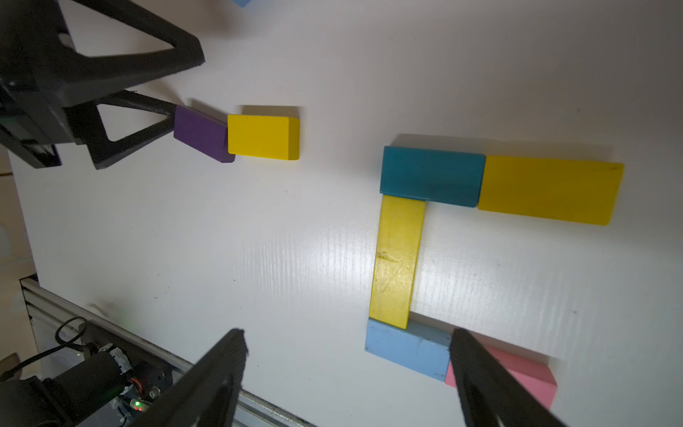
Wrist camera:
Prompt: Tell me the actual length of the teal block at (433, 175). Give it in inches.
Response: close to 2.3 inches

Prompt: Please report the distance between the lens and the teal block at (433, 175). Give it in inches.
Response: The depth is 5.8 inches.

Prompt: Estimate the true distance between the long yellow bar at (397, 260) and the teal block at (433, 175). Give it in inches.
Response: 2.4 inches

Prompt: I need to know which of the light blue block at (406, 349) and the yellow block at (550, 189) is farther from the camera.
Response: That would be the light blue block.

